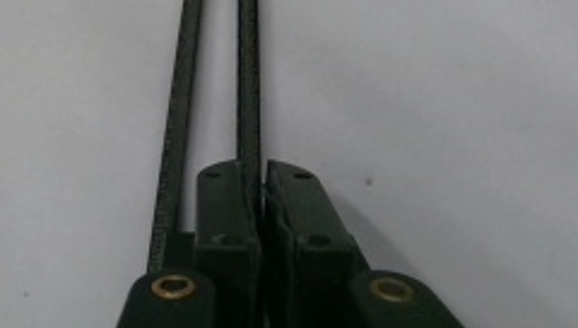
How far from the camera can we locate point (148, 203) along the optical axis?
10.4 centimetres

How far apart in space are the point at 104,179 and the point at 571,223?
97mm

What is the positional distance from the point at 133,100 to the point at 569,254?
9.6 centimetres

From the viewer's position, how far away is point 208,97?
0.340ft

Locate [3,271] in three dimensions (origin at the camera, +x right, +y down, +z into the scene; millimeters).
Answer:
(-60, 23, 103)

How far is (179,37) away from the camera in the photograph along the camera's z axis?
0.12 meters

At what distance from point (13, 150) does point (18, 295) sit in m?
0.03

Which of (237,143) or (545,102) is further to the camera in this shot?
(545,102)

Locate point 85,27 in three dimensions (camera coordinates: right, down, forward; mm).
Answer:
(-50, -34, 122)

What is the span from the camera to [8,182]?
10.9 cm

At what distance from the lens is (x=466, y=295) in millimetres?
110

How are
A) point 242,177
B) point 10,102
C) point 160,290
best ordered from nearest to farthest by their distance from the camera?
point 160,290 < point 242,177 < point 10,102

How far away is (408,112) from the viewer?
122mm

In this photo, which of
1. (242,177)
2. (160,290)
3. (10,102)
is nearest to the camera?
(160,290)

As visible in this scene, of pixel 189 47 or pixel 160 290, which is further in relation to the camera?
pixel 189 47

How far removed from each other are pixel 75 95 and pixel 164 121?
2.4 cm

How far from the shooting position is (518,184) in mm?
118

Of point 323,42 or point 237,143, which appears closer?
point 237,143

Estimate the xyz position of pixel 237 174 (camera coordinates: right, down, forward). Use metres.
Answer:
(-0.009, 0.002, 0.092)

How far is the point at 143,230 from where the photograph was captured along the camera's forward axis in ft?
0.34

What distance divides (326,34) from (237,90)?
2.7cm

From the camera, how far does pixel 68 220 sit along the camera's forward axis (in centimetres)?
10.7

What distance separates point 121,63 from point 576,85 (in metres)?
0.10
